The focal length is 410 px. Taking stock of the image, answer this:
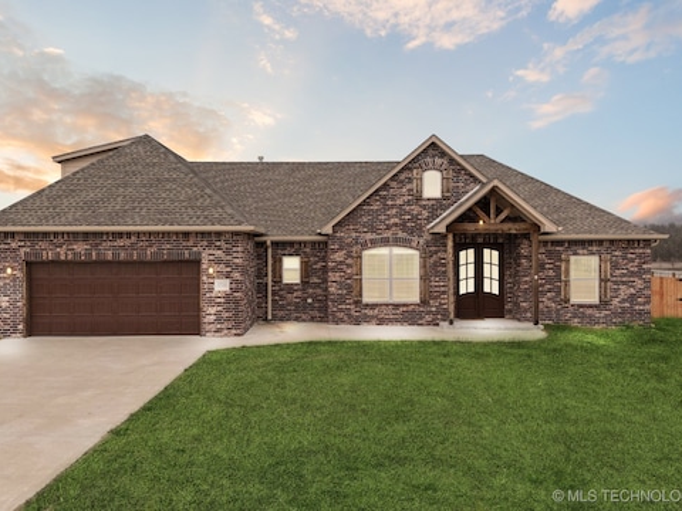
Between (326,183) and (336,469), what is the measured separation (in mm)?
13936

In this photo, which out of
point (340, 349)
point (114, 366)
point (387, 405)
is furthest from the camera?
point (340, 349)

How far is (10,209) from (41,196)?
937mm

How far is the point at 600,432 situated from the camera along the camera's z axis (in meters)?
6.02

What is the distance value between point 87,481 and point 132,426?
1.44m

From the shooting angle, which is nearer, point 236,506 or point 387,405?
point 236,506

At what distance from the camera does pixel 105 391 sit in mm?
7311

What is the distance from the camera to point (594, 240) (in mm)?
14533

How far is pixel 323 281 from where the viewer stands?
48.5ft

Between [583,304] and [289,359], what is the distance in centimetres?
1085

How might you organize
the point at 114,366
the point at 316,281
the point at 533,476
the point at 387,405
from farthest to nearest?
the point at 316,281, the point at 114,366, the point at 387,405, the point at 533,476

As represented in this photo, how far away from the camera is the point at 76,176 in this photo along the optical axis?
13.3 m

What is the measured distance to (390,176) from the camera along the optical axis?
45.5 feet

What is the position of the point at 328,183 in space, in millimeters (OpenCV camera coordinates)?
(-554, -3079, 17501)

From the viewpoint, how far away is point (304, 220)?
15356 mm

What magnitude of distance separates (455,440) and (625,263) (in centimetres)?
1240

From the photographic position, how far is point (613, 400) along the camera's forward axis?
24.1ft

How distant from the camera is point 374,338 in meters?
11.9

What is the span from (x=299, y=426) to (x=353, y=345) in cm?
529

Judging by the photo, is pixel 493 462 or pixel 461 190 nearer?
pixel 493 462

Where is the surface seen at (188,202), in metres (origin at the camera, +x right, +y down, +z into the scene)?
(-4.90, -1.71, 12.76)

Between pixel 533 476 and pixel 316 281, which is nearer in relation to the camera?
pixel 533 476

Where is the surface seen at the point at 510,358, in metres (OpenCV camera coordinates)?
(4.01, 2.45, 9.98)
